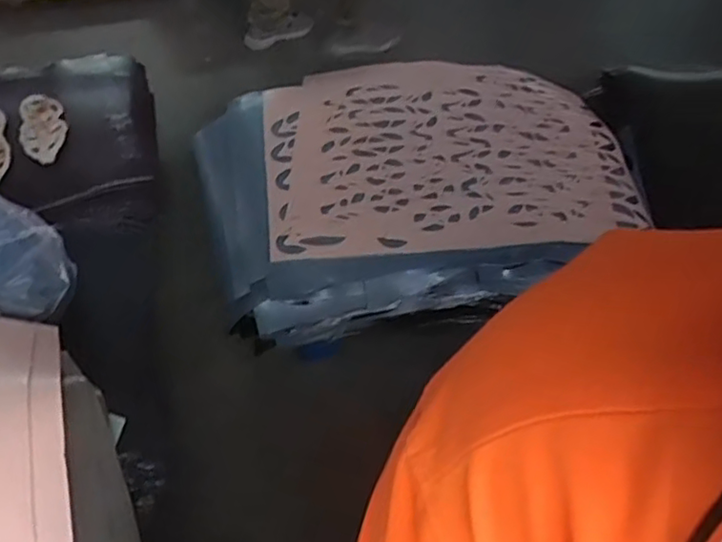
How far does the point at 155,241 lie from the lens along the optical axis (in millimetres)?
1480

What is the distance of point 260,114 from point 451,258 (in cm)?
60.1

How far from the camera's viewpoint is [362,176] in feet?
4.707

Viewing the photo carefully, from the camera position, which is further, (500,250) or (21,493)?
(500,250)

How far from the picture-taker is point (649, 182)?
141.2cm

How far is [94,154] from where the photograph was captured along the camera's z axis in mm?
1685

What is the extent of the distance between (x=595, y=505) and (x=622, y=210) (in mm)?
1292

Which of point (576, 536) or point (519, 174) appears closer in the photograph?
point (576, 536)

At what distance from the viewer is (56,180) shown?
1.594 metres

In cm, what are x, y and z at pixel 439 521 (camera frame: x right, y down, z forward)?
(2.6, 8.2, 21.3)

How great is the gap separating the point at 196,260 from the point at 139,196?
21.3cm

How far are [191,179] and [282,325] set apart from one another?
1.434 ft

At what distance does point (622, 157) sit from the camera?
1423mm

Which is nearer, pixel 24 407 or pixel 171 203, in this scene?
pixel 24 407

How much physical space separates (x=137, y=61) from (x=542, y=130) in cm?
119.4

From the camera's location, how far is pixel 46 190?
1.572 meters

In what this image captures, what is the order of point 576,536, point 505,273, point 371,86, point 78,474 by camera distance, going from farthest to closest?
point 371,86
point 505,273
point 78,474
point 576,536

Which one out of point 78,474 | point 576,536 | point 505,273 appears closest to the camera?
point 576,536

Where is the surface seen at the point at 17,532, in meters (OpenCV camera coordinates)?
(-0.296, 0.226, 0.562)

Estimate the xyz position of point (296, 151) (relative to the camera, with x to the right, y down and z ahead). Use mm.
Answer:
(-152, -280, 1522)

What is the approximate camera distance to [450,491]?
8.19 inches

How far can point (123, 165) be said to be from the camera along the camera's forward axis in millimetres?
1695

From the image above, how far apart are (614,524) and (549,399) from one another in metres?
0.039
